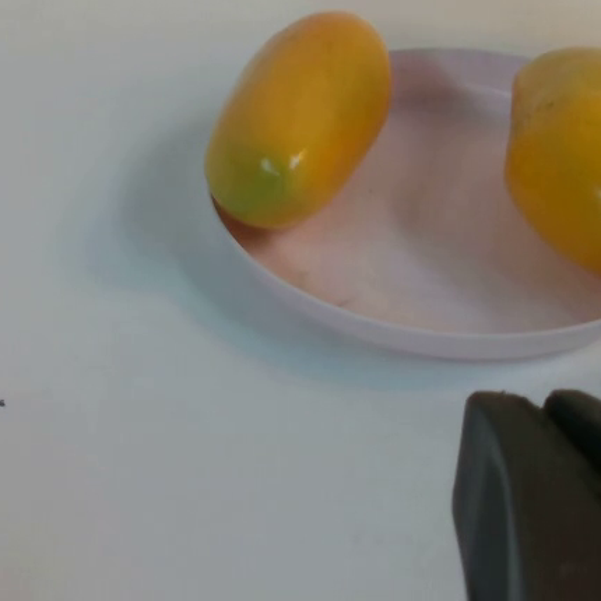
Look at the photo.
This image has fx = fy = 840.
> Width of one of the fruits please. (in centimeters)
around 5.3 centimetres
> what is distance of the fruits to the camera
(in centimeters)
around 29.0 centimetres
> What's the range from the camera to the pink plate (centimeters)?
around 29.5 centimetres
